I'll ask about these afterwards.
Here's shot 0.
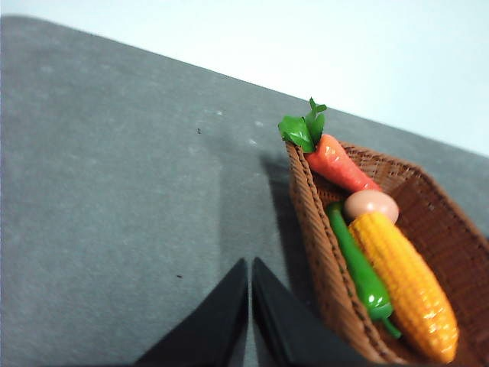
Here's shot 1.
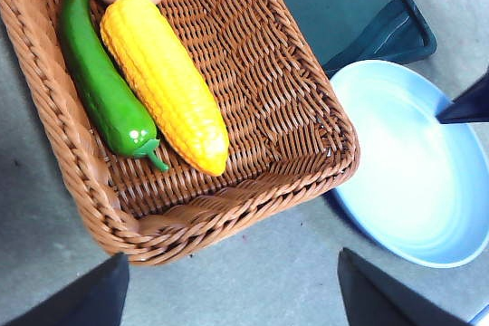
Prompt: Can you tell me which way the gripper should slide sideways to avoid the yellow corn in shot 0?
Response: left

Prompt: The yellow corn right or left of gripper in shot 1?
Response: left

